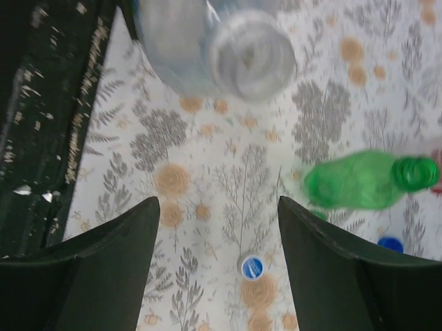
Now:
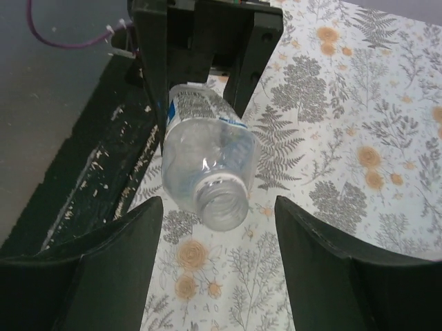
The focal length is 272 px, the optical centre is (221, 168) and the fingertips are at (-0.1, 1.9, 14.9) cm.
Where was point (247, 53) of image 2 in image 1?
out of view
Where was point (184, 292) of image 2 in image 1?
[170, 219]
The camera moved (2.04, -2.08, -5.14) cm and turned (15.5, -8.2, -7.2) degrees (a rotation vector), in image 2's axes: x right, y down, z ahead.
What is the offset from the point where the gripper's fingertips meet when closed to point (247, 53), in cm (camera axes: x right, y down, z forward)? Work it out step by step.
Match in image 1: out of view, so can't triangulate
Depth by eye ≈ 19.7 cm
Right of the camera = (x - centre x) * depth / focal length = (247 - 221) * 19.7 / 272 = 1.9 cm
Down from the camera = (y - centre y) * depth / focal length = (53 - 168) * 19.7 / 272 = -8.3 cm
Offset = (right, down, depth) - fingertips = (1.9, -8.3, 19.7) - (-0.1, 1.9, 14.9) = (2.0, -10.2, 4.8) cm
Is that point where the fingertips would close? no
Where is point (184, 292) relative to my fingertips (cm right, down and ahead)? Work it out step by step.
Match in image 1: (170, 219)
Lens distortion: small
Without the rotation = (170, 219) rotated by (-15.5, 8.2, 7.2) degrees = (196, 294)
Disparity in x = 196 - 184 = 12 px
Pixels from centre = 196 - 221 = -25 px
Depth = (focal length * move right - pixels from centre * move ahead) / disparity = (272 * 2.04 - (-25) * (-5.14)) / 12 = (554.88 - 128.5) / 12 = 426.38 / 12 = 35.5 cm
Right of the camera = (x - centre x) * depth / focal length = (184 - 221) * 35.5 / 272 = -4.8 cm
Down from the camera = (y - centre y) * depth / focal length = (292 - 168) * 35.5 / 272 = 16.2 cm
Offset = (right, down, depth) - fingertips = (-4.8, 16.2, 35.5) - (-0.1, 1.9, 14.9) = (-4.7, 14.3, 20.6) cm
Is that point where the fingertips would close? no
